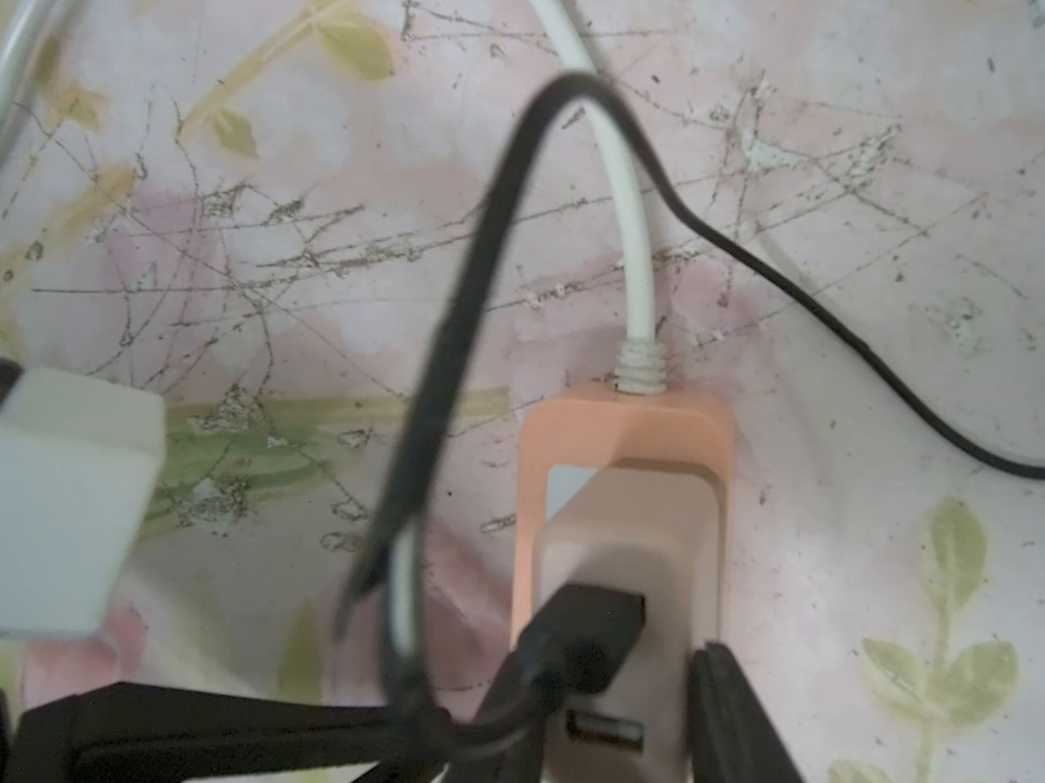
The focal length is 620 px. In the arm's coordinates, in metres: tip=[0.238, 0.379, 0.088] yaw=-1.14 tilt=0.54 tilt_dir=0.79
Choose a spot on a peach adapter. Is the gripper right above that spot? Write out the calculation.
Peach adapter: pixel (625, 532)
Where the gripper would land: (614, 681)
Gap right in the image ~ 0.002 m
Gap up in the image ~ 0.022 m
Image right, in the arm's axes = (cos(yaw), sin(yaw)) = (cos(-1.14), sin(-1.14)) = (0.418, -0.909)
Image up, in the arm's axes = (-sin(yaw), cos(yaw)) = (0.909, 0.418)
Move = gap right * image right + gap up * image up = 0.002 * (0.418, -0.909) + 0.022 * (0.909, 0.418) = (0.021, 0.007) m
Goal = tip + move = (0.238, 0.379) + (0.021, 0.007) = (0.259, 0.386) m
Distance to move = sqrt(0.021**2 + 0.007**2) = 0.022 m
Lined up (within 0.02 m)? 0.022 >= 0.02, so no
